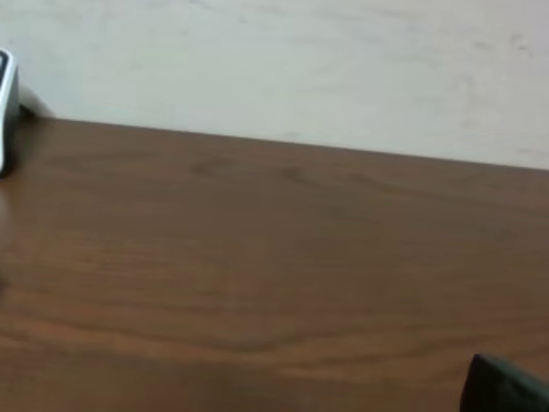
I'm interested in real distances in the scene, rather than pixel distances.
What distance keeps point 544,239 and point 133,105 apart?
1.375 feet

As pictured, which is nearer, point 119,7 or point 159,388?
point 159,388

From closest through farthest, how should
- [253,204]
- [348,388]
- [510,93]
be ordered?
[348,388] → [253,204] → [510,93]

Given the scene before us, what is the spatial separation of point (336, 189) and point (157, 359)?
280 millimetres

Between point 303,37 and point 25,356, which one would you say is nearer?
point 25,356

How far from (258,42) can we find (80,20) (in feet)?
0.61

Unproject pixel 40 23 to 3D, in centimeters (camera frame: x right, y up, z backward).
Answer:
(-24.0, 18.8, -52.3)

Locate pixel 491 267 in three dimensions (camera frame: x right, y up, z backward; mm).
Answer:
(170, -49, -460)

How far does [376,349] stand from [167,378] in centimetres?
13.4

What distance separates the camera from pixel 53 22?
52.4 cm

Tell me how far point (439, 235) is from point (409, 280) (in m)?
0.08

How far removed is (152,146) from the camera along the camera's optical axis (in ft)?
1.82

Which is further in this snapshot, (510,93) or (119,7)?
(510,93)

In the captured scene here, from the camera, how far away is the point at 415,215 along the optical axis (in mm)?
514

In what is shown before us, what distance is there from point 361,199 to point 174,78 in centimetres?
23.2

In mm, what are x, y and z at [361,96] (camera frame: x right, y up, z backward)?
(90, 117, -599)

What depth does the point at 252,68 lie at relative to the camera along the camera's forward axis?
0.57 m

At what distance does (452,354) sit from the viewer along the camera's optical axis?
1.184ft

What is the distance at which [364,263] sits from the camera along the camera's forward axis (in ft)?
1.42

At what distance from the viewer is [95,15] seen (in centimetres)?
52.6

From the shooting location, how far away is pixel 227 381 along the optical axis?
30.6cm

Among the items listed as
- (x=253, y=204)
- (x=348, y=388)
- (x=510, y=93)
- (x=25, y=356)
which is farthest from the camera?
(x=510, y=93)

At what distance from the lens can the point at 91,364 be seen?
0.29m
